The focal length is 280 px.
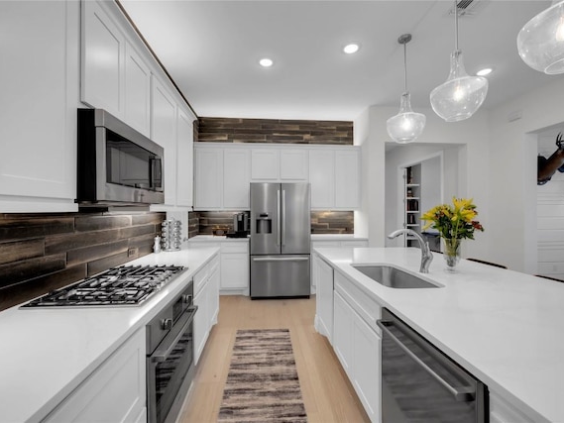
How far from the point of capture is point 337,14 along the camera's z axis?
7.25 feet

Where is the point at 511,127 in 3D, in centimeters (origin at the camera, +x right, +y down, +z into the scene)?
(321, -118, 394)

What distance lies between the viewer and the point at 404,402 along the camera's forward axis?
3.81 ft

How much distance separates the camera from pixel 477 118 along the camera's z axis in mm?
4337

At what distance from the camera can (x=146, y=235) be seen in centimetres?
276

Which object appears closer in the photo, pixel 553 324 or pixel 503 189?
pixel 553 324

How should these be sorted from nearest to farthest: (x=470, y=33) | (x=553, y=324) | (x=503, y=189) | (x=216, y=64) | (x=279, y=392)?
(x=553, y=324), (x=279, y=392), (x=470, y=33), (x=216, y=64), (x=503, y=189)

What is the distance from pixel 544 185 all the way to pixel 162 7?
5722 mm

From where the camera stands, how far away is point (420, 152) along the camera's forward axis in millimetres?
5518

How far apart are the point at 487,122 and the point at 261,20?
392 centimetres

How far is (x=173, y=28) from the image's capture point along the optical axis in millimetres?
2376

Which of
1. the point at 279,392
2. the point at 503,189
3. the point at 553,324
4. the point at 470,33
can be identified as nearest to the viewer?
the point at 553,324

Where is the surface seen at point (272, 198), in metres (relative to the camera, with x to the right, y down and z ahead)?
(-0.14, -0.19, 4.08)

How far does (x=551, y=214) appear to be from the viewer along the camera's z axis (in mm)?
4495

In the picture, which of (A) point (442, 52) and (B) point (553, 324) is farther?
(A) point (442, 52)

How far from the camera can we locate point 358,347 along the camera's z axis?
5.66 feet

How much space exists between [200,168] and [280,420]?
3478mm

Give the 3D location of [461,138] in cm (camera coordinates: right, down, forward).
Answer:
(275, -113, 433)

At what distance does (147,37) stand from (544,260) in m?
6.15

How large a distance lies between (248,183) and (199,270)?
2.39 metres

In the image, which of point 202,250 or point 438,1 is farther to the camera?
point 202,250

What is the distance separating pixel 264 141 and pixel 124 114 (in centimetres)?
313

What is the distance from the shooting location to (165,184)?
99.8 inches
